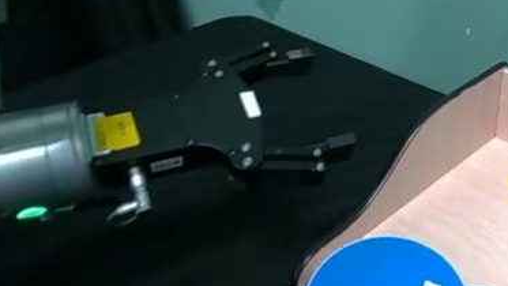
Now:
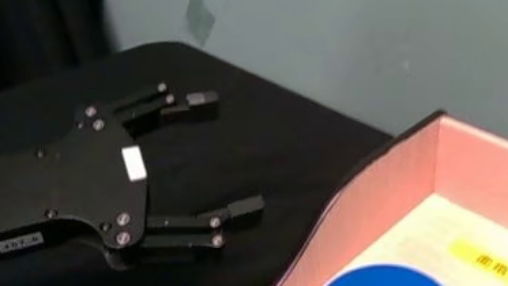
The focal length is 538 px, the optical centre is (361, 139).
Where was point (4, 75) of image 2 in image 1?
[93, 49]
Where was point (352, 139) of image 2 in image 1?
[414, 101]
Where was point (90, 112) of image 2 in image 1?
[212, 63]
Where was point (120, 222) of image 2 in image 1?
[244, 149]
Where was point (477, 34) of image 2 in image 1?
out of view
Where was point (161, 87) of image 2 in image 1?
[265, 45]
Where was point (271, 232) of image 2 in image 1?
[347, 178]
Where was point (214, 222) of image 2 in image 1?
[316, 152]
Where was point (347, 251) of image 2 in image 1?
[425, 179]
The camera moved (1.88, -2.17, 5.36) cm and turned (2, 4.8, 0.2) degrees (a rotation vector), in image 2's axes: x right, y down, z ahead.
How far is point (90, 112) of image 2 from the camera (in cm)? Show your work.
Same point in image 1: (212, 63)
Lens distortion: small
Without the rotation = (212, 63) rotated by (-2, -4.8, -0.2) degrees = (163, 81)
Disparity in x = 163 - 90 = 73 px
Pixels from centre = 163 - 361 = -198 px
Depth = (focal length × move right - pixels from centre × move ahead) / disparity = (538 × 1.88 - (-198) × 5.36) / 73 = (1011.44 - (-1061.28)) / 73 = 2072.72 / 73 = 28.4 cm
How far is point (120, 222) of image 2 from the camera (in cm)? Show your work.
Same point in image 1: (244, 149)
Lens distortion: small
Without the rotation = (244, 149) rotated by (-2, -4.8, -0.2) degrees = (196, 169)
Disparity in x = 196 - 120 = 76 px
Pixels from centre = 196 - 361 = -165 px
Depth = (focal length × move right - pixels from centre × move ahead) / disparity = (538 × 1.88 - (-165) × 5.36) / 76 = (1011.44 - (-884.4)) / 76 = 1895.84 / 76 = 24.9 cm
